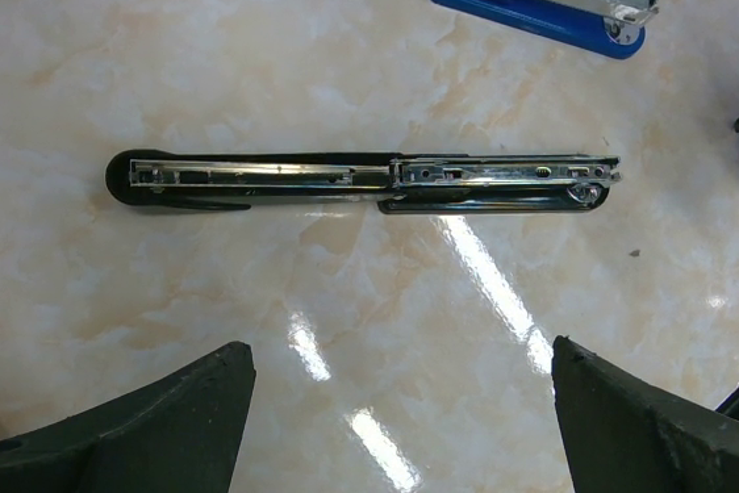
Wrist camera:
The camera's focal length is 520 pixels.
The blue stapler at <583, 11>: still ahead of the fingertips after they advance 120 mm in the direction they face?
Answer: yes
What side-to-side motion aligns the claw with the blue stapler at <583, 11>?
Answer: right: 11.9 cm
